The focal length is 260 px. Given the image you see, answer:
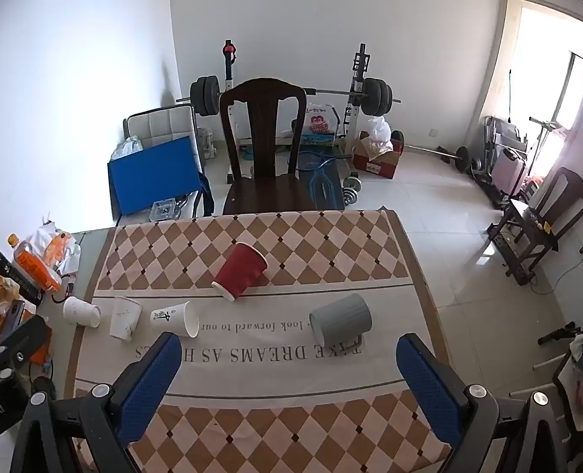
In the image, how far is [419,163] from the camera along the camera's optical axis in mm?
2492

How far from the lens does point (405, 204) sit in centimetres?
198.0

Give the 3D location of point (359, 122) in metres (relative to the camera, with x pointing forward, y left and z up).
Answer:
(2.140, -0.606, 1.031)

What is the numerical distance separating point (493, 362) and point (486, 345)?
0.12 meters

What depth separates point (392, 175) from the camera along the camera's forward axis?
2.18 m

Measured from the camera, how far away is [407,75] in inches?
77.51

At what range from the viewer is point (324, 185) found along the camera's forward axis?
6.032 feet

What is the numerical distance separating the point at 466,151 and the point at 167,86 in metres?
3.02

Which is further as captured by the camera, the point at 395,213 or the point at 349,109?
the point at 349,109

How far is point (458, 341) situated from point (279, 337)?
4.159 ft

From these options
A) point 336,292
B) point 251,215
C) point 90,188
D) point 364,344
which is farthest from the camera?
point 90,188

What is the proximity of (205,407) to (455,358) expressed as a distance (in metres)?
1.35

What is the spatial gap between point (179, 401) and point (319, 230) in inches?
21.68

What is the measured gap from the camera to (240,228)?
0.72 meters

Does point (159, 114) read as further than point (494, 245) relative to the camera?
No

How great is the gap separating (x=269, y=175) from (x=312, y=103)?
1.20 m

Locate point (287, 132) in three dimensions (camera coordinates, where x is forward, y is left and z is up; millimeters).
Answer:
(2243, 34, 946)

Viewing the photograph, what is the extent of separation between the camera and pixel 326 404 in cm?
42.2

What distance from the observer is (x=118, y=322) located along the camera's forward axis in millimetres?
452

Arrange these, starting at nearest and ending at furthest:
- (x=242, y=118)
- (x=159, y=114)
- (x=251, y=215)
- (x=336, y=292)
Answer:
(x=336, y=292)
(x=251, y=215)
(x=159, y=114)
(x=242, y=118)

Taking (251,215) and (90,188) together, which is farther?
(90,188)

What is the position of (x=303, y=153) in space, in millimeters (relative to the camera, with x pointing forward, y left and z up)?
(2035, -101, 673)

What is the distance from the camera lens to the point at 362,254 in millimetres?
671
